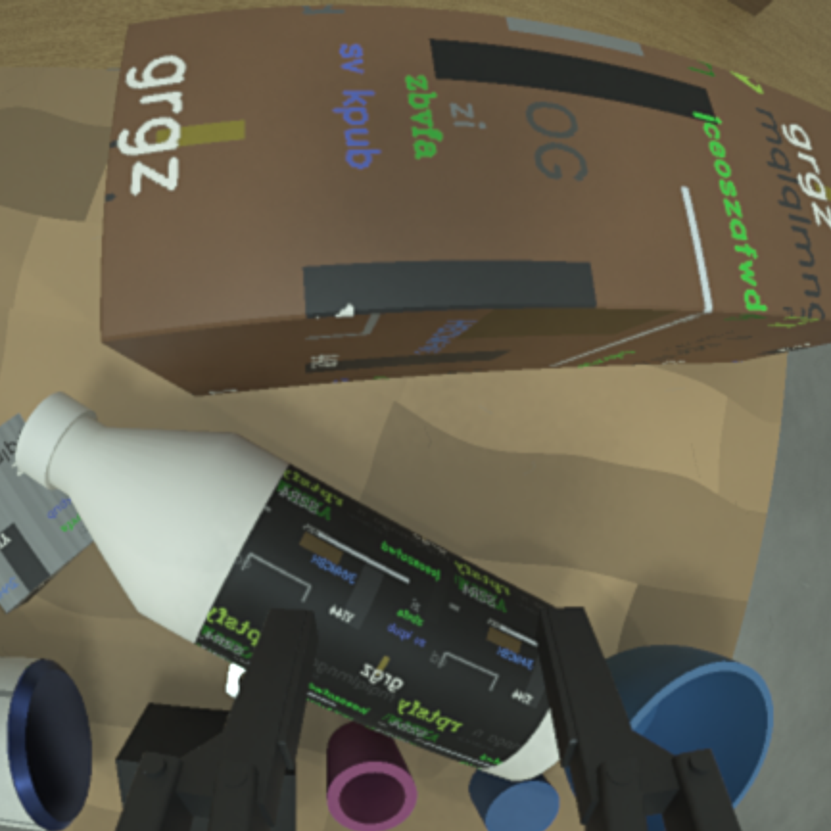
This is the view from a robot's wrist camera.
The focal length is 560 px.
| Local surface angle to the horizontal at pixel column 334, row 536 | 42° |
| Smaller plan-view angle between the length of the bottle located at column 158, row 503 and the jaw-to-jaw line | 30° |
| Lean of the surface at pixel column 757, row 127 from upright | 90° |
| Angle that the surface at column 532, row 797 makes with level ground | 0° |
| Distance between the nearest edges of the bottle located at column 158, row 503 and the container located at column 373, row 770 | 0.4 in |
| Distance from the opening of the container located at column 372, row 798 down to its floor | 1.4 in |
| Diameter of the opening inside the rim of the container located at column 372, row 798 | 0.9 in |
